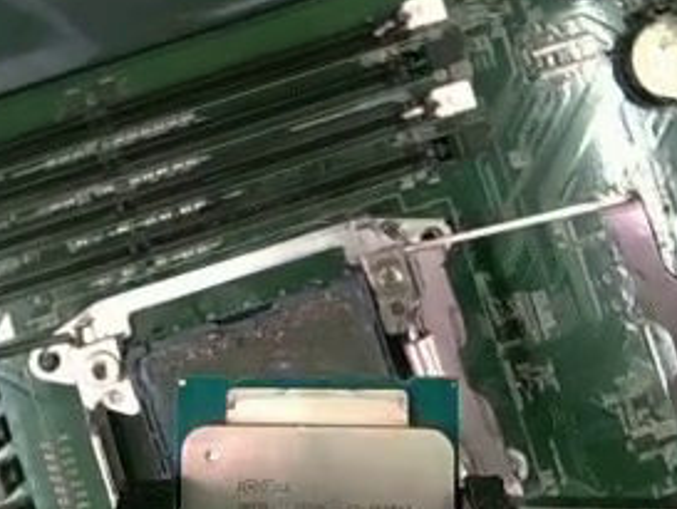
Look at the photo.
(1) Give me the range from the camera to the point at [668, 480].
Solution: approximately 24.2 centimeters
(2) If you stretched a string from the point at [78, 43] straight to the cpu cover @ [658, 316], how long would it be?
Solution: approximately 14.7 centimeters
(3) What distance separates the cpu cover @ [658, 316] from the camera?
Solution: approximately 23.9 centimeters
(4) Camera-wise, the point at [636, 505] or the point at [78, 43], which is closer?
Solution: the point at [78, 43]
